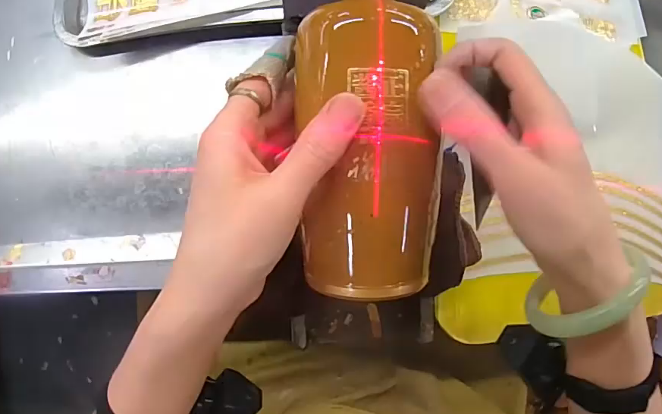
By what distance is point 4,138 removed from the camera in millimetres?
345

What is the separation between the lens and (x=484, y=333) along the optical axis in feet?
1.137

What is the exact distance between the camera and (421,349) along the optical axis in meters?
0.445

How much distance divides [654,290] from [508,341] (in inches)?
7.82

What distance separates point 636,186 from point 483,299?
0.606ft

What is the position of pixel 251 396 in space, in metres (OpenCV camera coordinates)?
(-0.054, 0.127, 0.295)

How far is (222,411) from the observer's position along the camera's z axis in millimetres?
279

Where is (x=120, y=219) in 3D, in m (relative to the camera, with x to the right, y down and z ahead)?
(-0.169, 0.007, 0.348)

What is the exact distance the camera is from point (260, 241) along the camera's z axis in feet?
0.691

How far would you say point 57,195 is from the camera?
346 mm

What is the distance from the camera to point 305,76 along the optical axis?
249mm

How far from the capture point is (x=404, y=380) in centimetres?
38.0

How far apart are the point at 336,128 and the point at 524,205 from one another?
0.295 feet

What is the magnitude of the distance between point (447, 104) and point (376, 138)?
0.045 m

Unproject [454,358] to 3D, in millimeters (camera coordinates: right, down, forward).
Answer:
(128, 155, 454)

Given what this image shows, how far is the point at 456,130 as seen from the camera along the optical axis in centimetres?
19.4
